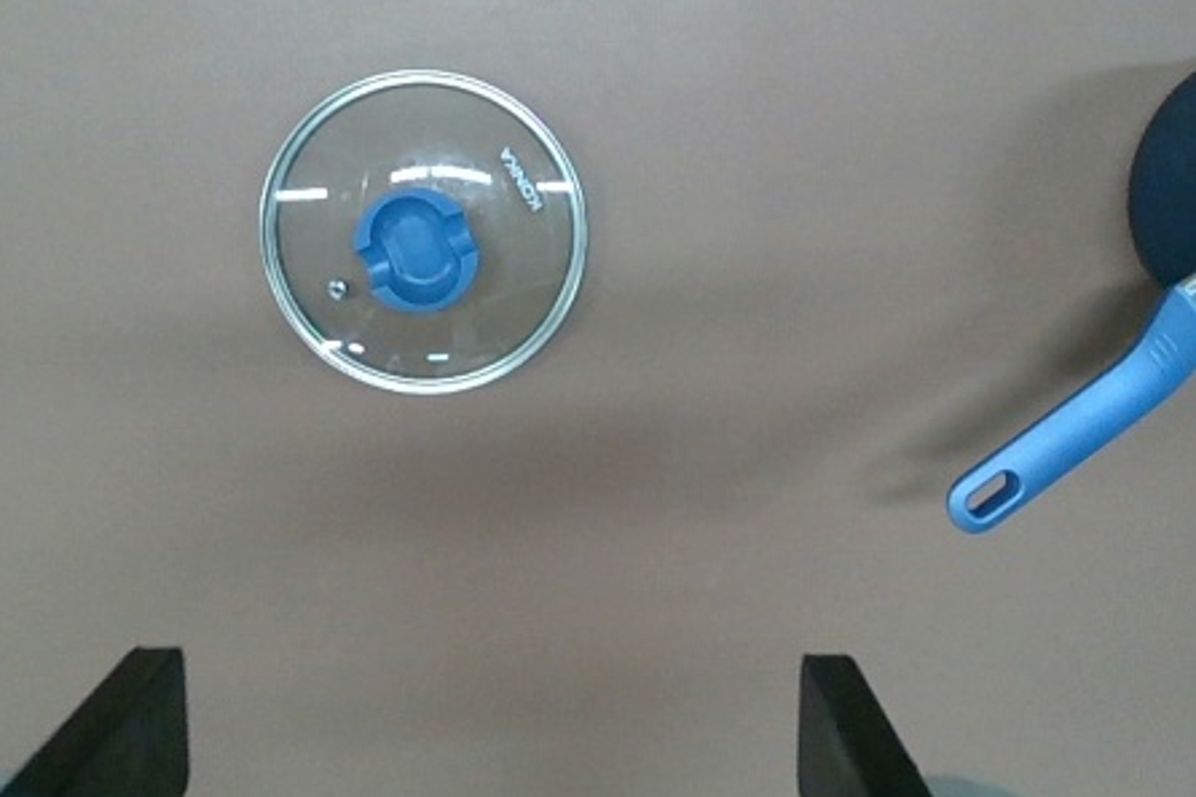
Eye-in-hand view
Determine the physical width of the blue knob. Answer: Roughly 5.1 cm.
